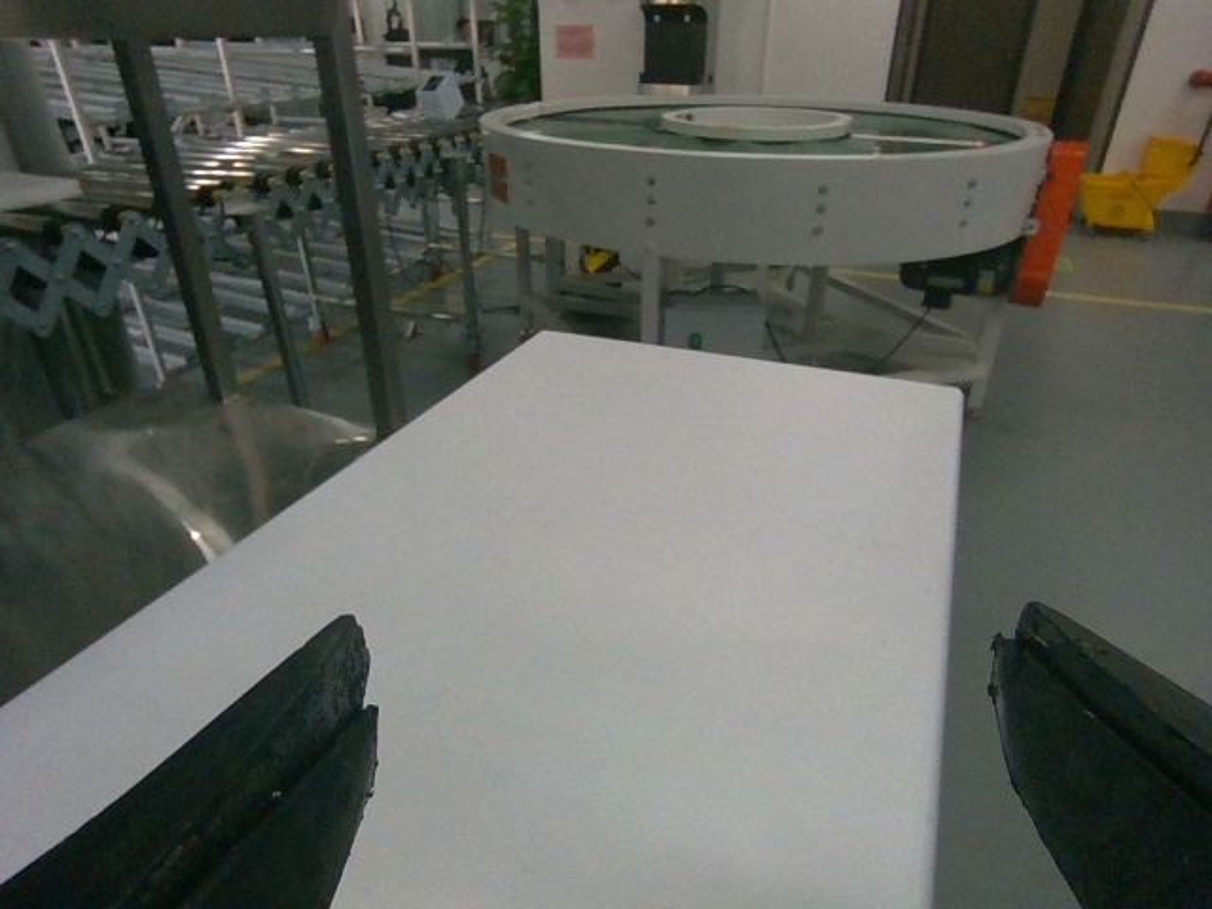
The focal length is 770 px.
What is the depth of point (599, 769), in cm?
39.5
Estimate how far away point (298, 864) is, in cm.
8.4
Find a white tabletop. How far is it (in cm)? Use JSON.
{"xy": [644, 550], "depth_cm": 56.8}
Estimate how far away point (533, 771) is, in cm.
39.4
